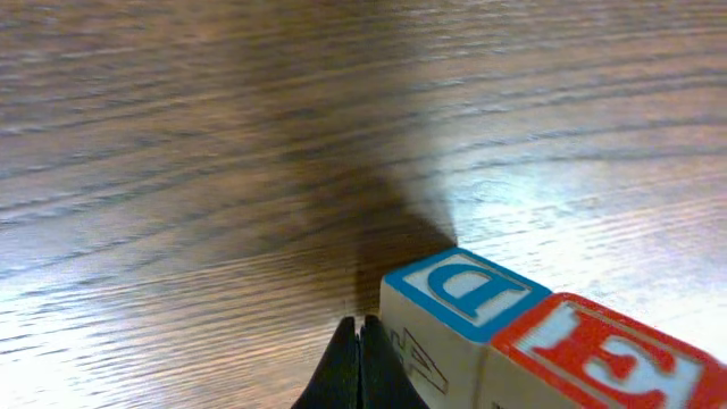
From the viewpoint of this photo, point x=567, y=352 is 0.068 m away.
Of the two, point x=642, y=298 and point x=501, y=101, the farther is point x=642, y=298.
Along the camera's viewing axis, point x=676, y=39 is 0.108 m out.
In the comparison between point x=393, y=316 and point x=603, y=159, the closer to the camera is point x=393, y=316.
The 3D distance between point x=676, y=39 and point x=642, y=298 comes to 0.095 m.
